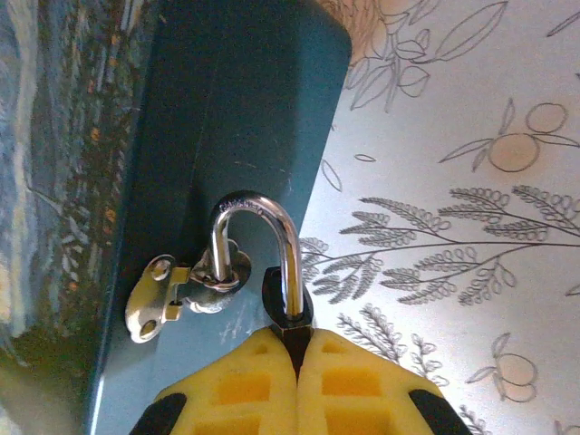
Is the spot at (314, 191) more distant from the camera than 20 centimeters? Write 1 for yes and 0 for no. 0
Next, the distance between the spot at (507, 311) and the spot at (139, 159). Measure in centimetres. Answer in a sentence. It comes to 10.2 centimeters.
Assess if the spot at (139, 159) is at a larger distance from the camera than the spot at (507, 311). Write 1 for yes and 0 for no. 0
